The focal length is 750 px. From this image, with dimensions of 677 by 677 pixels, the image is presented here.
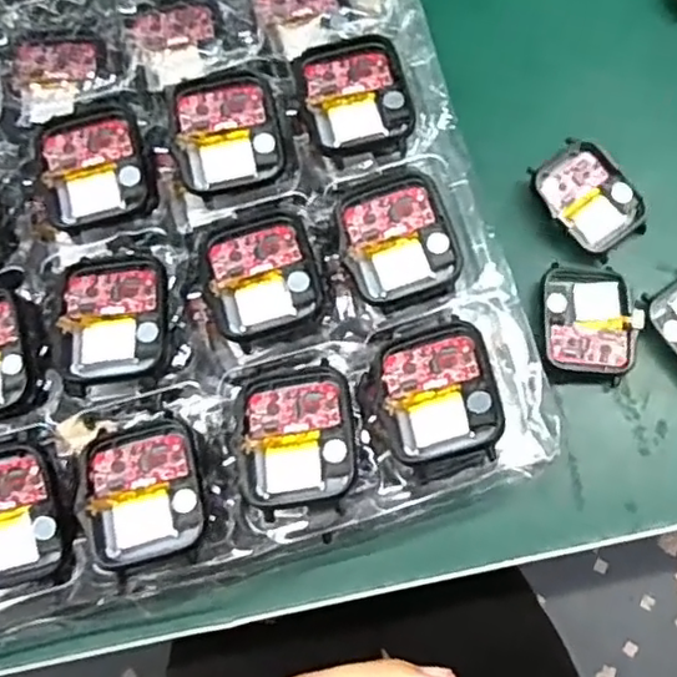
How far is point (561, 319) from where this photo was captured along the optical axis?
0.29 metres

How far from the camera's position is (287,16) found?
292 mm

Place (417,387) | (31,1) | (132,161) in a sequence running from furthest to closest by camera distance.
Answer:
(31,1)
(132,161)
(417,387)

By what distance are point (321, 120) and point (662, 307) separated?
0.15 meters

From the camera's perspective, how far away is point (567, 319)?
0.955 ft

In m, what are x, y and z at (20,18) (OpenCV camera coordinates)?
(-0.121, -0.123, 0.297)

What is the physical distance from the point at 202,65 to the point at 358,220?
8.9cm

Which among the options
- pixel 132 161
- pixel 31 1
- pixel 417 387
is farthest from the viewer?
pixel 31 1

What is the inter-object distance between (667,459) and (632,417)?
0.02 meters

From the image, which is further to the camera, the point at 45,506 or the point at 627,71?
the point at 627,71

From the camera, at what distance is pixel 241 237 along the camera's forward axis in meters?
0.26

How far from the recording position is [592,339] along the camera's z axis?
0.29m

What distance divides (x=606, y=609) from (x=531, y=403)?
2.682 ft

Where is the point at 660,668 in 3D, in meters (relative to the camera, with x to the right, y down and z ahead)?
(0.407, 0.417, 0.913)

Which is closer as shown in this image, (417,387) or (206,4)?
(417,387)

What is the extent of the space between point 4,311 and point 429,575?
0.597 feet

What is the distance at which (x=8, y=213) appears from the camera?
0.901 feet

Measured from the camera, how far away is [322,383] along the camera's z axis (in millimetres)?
245

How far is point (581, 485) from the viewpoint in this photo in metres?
0.29

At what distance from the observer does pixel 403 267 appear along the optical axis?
0.26 metres

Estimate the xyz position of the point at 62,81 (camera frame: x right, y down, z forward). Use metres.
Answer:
(-0.103, -0.097, 0.291)

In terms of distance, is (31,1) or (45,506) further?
(31,1)

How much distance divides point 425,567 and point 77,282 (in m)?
0.17
